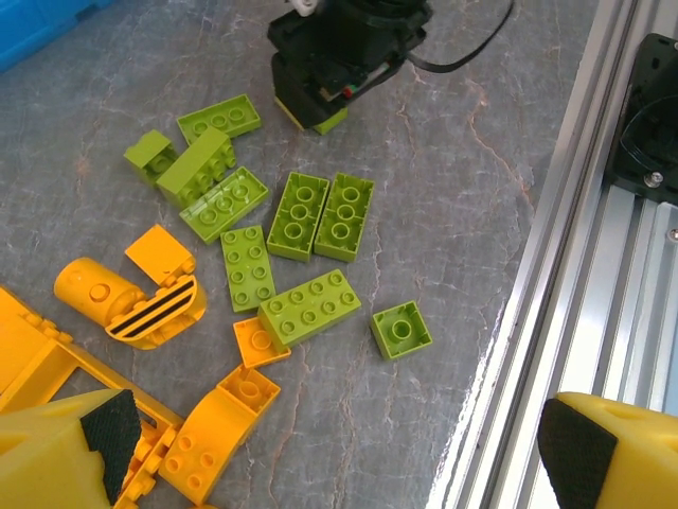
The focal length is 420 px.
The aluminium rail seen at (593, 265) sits 0.333 meters from the camera.
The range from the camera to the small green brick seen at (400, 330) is 0.291 meters.
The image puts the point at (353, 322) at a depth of 0.305 meters.
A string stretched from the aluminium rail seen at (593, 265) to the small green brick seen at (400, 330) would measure 0.173 meters.
